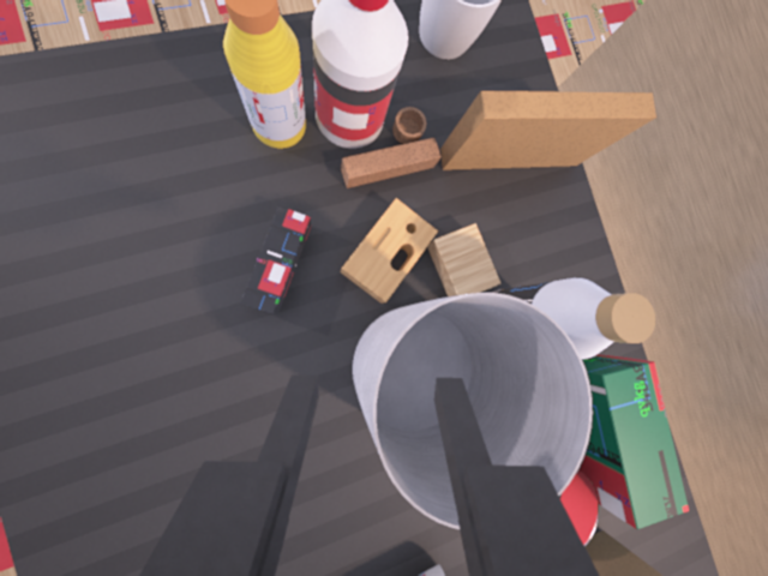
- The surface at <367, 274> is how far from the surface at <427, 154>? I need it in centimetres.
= 12.9
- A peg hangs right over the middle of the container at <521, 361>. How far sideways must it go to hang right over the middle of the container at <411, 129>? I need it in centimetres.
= 23.7
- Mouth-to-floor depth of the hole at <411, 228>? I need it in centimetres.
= 1.5
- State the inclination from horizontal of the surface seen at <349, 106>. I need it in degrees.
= 90
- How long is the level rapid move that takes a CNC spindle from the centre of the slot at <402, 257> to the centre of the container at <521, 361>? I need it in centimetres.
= 10.4
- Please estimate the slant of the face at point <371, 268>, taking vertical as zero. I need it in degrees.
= 90
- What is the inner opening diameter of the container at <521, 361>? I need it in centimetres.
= 12.0
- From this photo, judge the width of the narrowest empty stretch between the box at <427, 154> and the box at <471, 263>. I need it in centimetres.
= 7.1
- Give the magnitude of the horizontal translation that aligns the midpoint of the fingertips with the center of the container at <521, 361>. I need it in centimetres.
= 7.0
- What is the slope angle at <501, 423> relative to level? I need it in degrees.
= 89
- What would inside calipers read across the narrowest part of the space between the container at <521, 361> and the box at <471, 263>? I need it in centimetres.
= 1.4
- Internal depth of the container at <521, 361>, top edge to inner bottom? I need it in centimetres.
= 15.5
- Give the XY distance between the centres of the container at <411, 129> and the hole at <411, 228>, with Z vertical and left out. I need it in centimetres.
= 10.7
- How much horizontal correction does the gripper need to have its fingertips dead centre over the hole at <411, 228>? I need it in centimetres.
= 12.2
